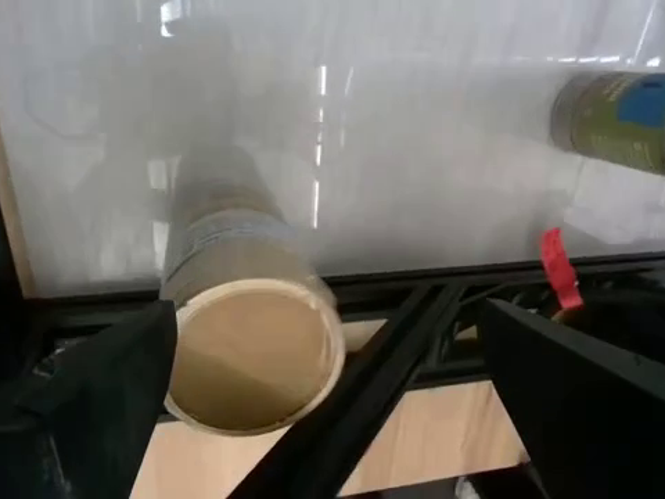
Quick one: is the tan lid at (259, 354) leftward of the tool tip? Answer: yes
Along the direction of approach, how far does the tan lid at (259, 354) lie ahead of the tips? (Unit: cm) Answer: Still 2.8cm.
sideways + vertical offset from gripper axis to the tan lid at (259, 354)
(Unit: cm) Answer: Go 2.2cm left and 2.7cm down.
